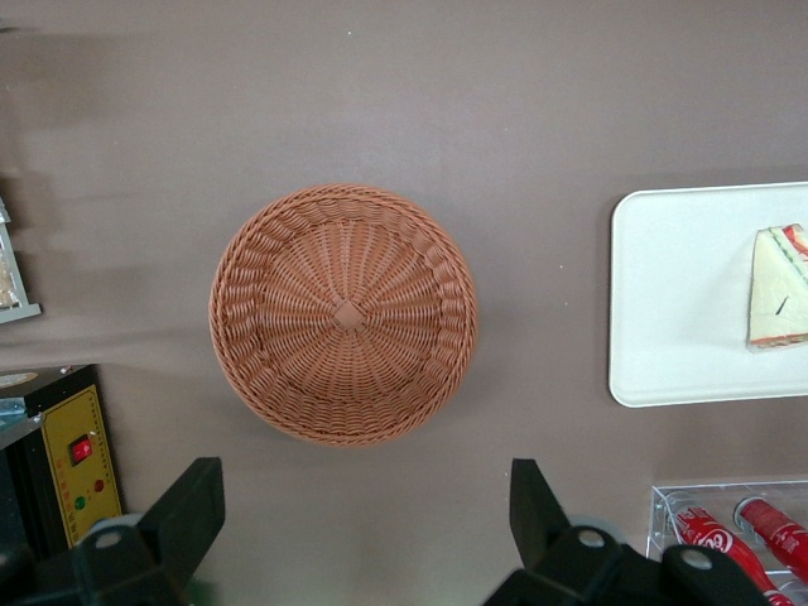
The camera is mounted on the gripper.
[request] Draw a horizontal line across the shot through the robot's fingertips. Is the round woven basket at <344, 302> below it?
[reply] no
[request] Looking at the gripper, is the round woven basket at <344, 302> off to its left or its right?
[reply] left
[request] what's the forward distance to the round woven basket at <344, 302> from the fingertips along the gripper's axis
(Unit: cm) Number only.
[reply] 42
